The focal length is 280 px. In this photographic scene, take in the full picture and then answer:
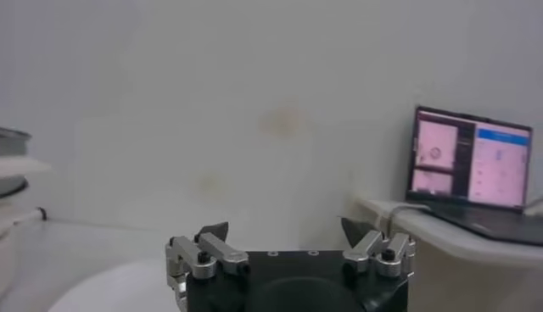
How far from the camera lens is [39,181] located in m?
0.65

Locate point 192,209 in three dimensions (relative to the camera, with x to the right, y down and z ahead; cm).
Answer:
(-20.5, 12.3, 70.4)

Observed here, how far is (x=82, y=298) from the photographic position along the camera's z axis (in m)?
0.38

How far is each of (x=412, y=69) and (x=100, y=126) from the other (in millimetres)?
825

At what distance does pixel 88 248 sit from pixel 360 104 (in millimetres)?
713

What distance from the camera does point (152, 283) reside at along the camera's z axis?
0.45 metres

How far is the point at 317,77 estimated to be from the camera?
2.383 ft

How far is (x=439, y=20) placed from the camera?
76.4 cm

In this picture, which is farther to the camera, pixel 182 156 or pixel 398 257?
pixel 182 156

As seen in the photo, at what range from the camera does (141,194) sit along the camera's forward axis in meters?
0.68

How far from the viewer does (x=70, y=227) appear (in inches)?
25.04

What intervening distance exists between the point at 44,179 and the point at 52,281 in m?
0.33

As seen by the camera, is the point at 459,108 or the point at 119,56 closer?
the point at 119,56

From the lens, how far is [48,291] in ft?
1.34

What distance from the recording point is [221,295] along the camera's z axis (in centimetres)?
13.2

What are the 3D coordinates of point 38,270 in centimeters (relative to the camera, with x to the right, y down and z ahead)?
(-38.9, 18.0, 45.8)

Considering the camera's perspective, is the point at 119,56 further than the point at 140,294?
Yes

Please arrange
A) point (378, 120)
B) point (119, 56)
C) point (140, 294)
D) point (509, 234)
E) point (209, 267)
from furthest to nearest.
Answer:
point (378, 120)
point (119, 56)
point (509, 234)
point (140, 294)
point (209, 267)

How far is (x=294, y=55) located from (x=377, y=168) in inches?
14.77

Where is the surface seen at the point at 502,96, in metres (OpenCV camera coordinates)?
(0.673, -0.191, 0.812)

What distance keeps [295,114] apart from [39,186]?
25.21 inches

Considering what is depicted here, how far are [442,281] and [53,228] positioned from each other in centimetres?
101.8

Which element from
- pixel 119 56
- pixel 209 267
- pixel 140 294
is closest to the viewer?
pixel 209 267
